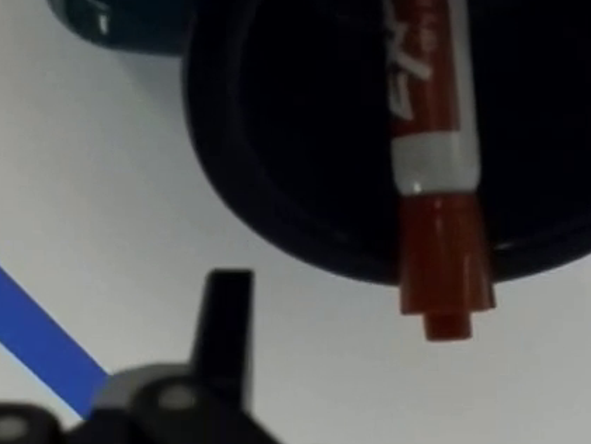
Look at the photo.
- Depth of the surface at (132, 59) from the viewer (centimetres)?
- 28.2 centimetres
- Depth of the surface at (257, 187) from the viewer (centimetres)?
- 19.3 centimetres
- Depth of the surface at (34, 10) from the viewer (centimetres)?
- 27.1 centimetres
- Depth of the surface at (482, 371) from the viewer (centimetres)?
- 38.2 centimetres
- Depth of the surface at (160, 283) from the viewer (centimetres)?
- 34.6 centimetres
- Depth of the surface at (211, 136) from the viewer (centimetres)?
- 18.4 centimetres
